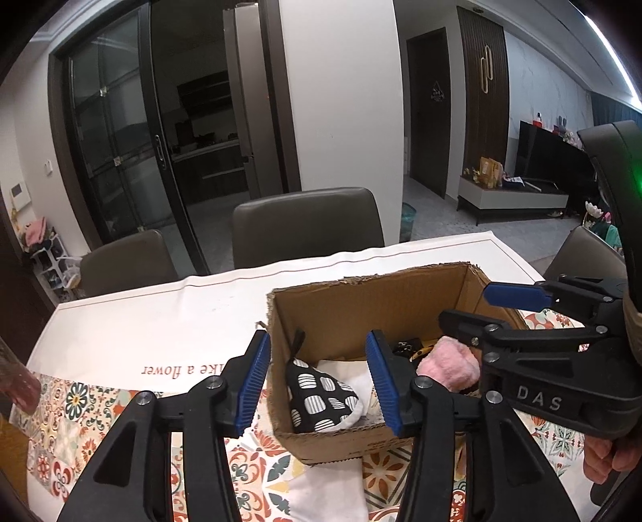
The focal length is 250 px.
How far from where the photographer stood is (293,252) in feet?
1.973

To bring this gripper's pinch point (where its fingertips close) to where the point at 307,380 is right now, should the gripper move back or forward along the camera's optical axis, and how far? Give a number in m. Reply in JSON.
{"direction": "forward", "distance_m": 0.080}

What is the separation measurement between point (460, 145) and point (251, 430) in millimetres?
2781

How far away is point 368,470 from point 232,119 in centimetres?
365.4

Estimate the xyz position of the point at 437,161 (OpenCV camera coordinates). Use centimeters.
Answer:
(143.9, -135.0, 251.4)

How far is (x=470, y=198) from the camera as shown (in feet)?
6.619

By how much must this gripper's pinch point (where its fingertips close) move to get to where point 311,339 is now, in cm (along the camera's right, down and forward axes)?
(-0.9, 4.5, 16.2)

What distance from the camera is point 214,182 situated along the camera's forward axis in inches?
114.45

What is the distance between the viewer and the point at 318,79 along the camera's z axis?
3.042 feet

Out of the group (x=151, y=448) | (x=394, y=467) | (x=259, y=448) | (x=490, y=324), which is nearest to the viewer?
(x=151, y=448)

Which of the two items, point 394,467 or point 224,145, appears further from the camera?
point 224,145

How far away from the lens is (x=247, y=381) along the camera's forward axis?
3.36 inches

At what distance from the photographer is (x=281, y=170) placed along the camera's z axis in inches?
49.33

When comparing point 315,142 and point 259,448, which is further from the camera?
point 315,142

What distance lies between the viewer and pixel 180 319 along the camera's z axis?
0.433 metres

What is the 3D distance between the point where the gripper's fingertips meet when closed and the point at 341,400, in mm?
120

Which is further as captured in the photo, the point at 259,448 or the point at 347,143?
the point at 347,143

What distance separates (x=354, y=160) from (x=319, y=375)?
1227 mm

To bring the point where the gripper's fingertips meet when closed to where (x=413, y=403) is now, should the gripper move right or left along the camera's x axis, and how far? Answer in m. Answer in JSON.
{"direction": "right", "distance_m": 0.034}

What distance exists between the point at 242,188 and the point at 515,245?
321.8cm

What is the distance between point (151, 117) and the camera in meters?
0.930

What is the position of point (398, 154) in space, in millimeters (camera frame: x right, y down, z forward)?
(445, -662, 1214)

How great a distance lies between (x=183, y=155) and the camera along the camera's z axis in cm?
257.9

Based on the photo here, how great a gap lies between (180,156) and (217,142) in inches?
21.32

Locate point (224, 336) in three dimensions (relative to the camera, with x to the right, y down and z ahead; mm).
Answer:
(-162, 109, 394)

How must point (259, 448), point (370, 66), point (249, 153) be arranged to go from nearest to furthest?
point (259, 448), point (370, 66), point (249, 153)

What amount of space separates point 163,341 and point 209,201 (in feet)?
10.349
